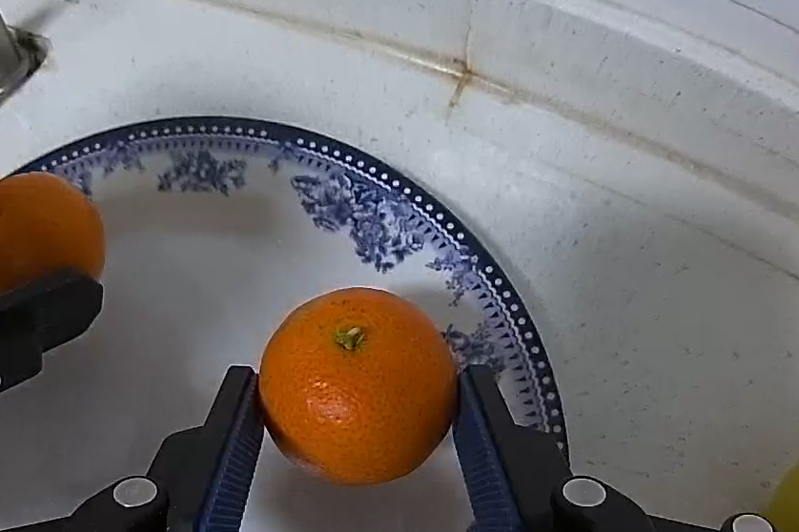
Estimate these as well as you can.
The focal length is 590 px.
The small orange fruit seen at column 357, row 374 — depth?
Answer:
~10.2 centimetres
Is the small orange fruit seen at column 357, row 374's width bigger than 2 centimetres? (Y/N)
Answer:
Y
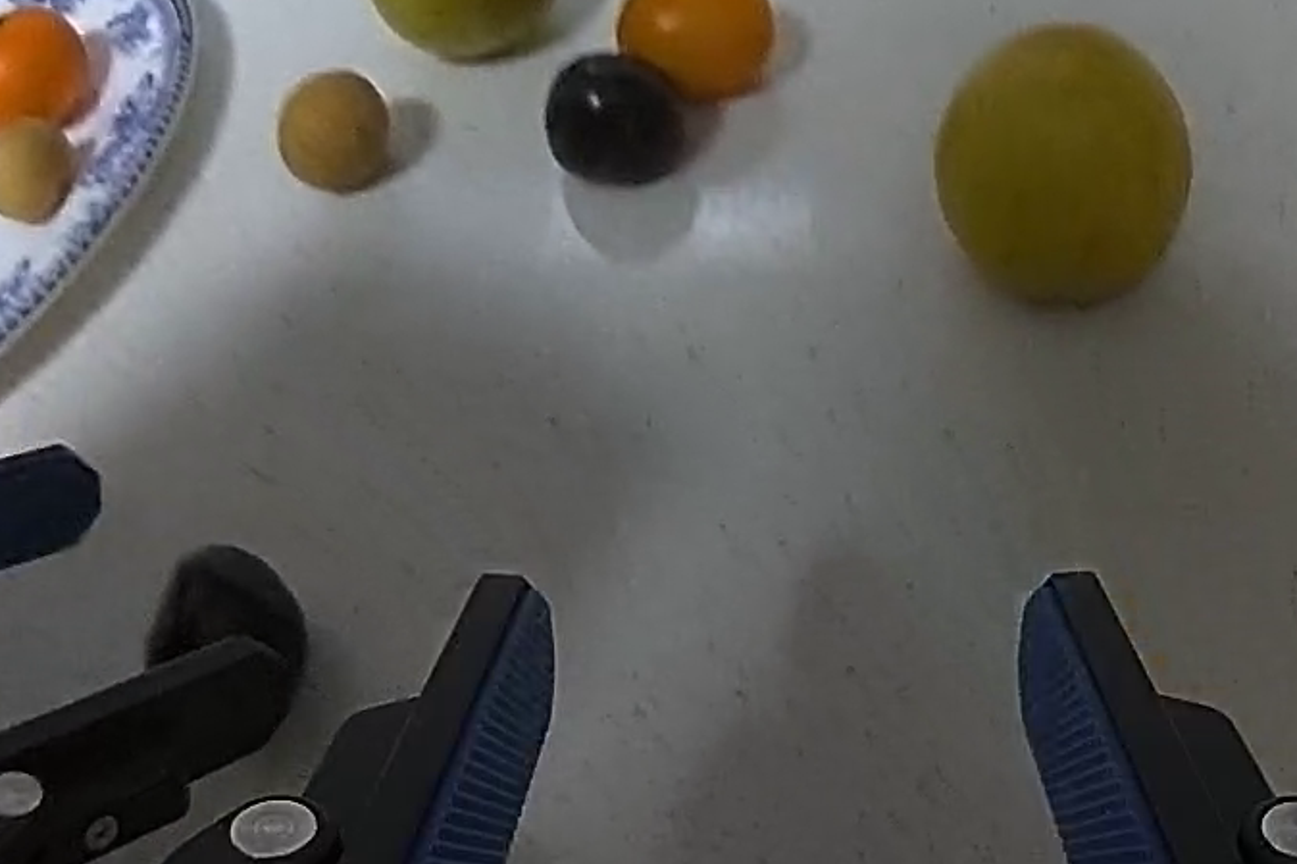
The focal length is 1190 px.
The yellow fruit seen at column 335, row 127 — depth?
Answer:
~24.8 centimetres
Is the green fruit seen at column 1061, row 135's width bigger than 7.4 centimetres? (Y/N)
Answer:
N
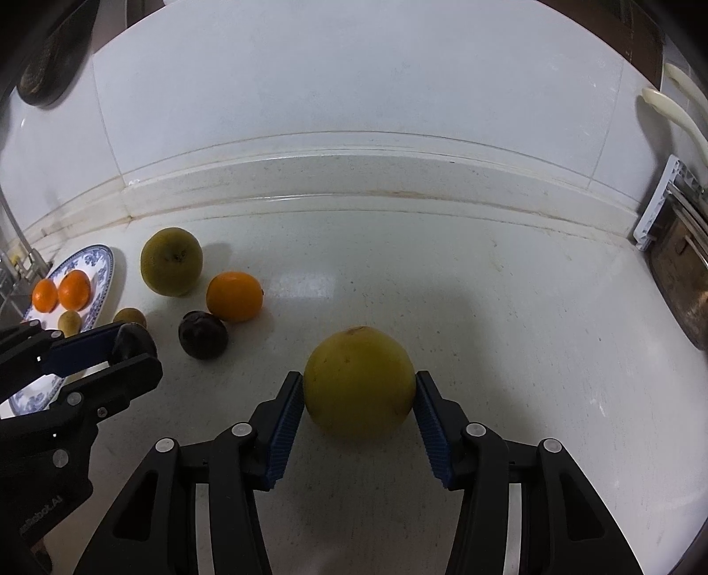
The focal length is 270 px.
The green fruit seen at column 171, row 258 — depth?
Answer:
~14.6 centimetres
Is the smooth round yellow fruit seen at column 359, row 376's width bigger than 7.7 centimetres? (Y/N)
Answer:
N
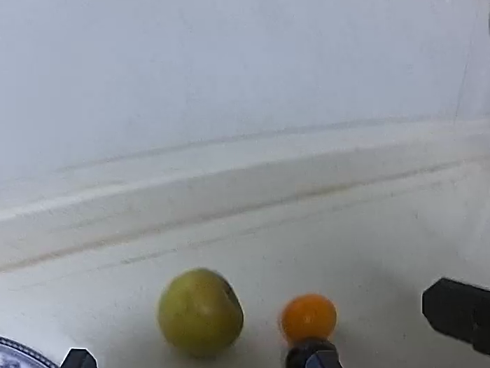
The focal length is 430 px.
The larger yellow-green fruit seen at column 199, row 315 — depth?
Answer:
~22.4 centimetres
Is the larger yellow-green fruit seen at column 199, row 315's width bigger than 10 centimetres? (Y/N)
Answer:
N
